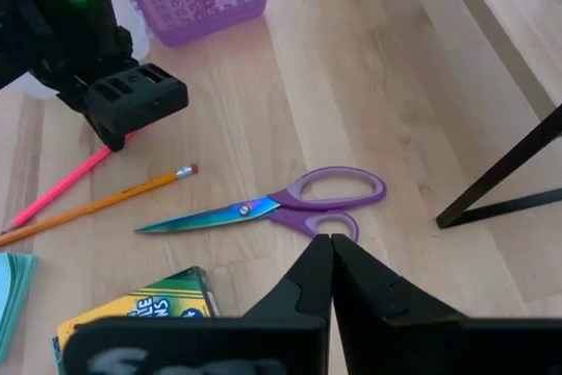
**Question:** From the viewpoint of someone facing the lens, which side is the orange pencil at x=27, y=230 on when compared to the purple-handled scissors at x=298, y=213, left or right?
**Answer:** Right.

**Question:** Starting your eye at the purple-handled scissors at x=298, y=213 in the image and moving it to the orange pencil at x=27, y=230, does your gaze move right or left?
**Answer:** Left.

